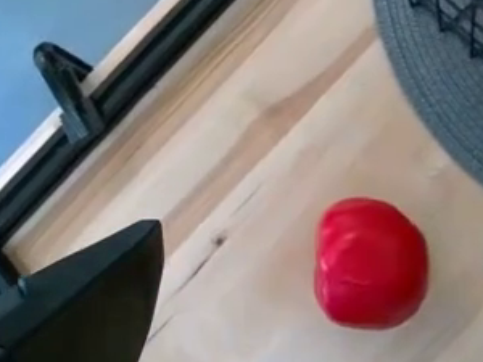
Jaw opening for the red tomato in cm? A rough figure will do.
6 cm.

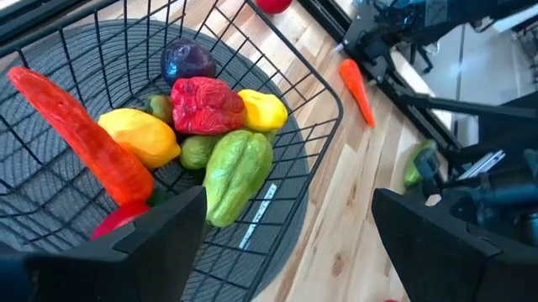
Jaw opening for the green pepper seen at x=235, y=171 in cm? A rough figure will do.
6 cm.

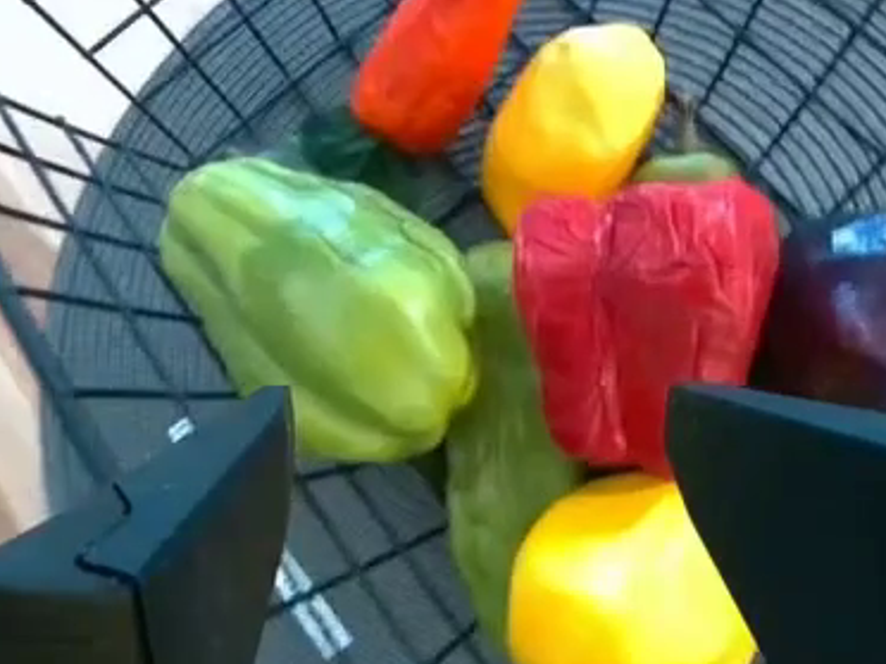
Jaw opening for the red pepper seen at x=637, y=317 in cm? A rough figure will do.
5 cm.

